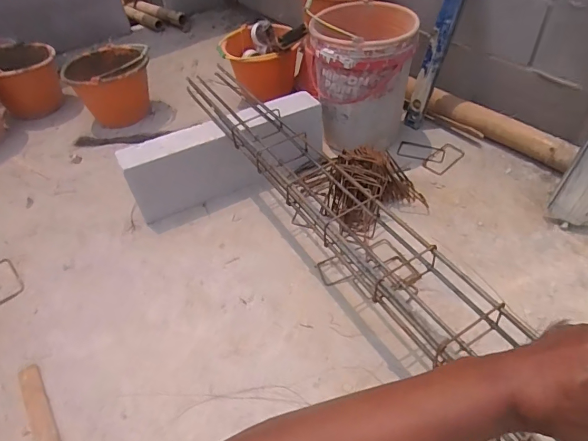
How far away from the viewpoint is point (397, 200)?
1.27 meters

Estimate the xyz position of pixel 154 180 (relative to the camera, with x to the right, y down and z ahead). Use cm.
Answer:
(-39.8, -11.3, 119.3)

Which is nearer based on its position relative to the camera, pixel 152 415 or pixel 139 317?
pixel 152 415

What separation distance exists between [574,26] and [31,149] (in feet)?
6.36

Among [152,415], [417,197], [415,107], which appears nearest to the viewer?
[152,415]

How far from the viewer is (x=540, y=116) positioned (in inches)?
55.82

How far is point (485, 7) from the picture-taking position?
1.34 m

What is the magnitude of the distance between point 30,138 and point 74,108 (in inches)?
10.13

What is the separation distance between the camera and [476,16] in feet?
4.50

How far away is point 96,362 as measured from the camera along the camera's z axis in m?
0.96

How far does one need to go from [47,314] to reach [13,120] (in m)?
1.20

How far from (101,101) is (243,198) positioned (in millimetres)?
732

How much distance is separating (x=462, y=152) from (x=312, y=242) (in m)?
0.68

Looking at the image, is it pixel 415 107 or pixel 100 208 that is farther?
pixel 415 107

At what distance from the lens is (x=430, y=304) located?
99.9 centimetres

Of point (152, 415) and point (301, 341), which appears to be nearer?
point (152, 415)

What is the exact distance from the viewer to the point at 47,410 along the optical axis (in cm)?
89.0

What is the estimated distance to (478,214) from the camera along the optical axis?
4.030ft

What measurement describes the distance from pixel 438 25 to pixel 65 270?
4.595 ft

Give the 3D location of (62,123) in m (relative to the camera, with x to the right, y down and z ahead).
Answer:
(-1.056, -0.441, 1.907)

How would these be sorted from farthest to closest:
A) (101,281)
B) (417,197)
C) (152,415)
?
(417,197), (101,281), (152,415)

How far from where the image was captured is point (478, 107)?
146.8 centimetres

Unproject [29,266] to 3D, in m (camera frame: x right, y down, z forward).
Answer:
(-0.748, 0.131, 1.185)
